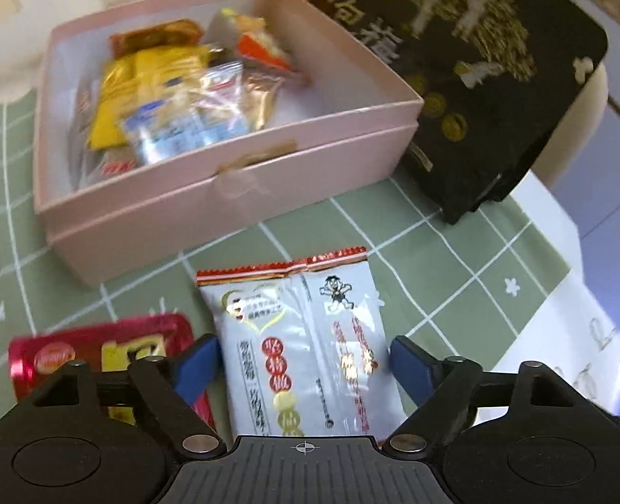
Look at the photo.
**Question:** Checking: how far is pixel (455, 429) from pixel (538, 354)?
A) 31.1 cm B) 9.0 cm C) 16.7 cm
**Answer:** C

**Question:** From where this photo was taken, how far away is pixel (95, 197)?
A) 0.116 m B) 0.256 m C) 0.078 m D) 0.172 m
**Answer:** A

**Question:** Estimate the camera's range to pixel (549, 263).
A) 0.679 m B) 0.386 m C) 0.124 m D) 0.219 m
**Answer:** D

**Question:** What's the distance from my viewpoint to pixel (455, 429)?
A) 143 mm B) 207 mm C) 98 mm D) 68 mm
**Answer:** D

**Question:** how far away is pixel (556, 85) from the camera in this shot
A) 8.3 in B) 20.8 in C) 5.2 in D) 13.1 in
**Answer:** C

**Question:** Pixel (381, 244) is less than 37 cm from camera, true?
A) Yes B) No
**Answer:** A

